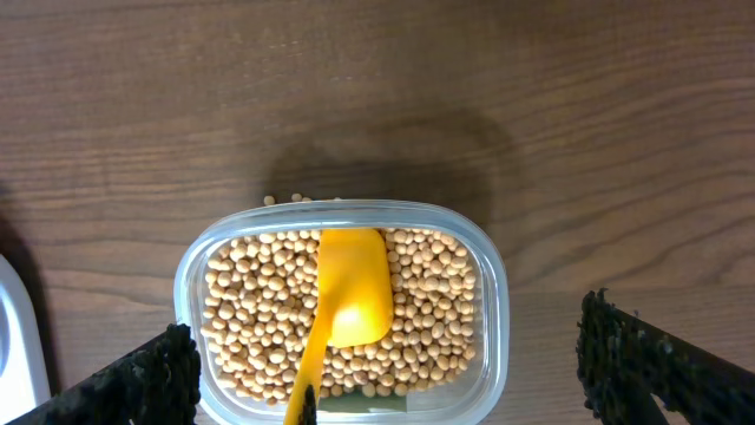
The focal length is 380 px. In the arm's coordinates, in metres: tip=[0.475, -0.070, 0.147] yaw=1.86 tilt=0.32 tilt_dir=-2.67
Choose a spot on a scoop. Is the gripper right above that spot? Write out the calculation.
Scoop: at (355, 299)
Spot straight below the gripper: (386, 255)
Error right in the picture ≈ -0.013 m
Error up in the picture ≈ -0.017 m
Picture right, in the arm's axes = (cos(yaw), sin(yaw)) = (cos(1.86), sin(1.86)) = (-0.285, 0.958)
Picture up, in the arm's axes = (-sin(yaw), cos(yaw)) = (-0.958, -0.285)
Move = error right × picture right + error up × picture up = -0.013 × (-0.285, 0.958) + (-0.017) × (-0.958, -0.285) = (0.020, -0.008) m
Target = tip + move = (0.475, -0.070) + (0.020, -0.008) = (0.495, -0.078) m
Distance to move = √(0.020² + (-0.008)²) = 0.022 m
Lined up (within 0.02 m)? 0.022 ≥ 0.02, so no
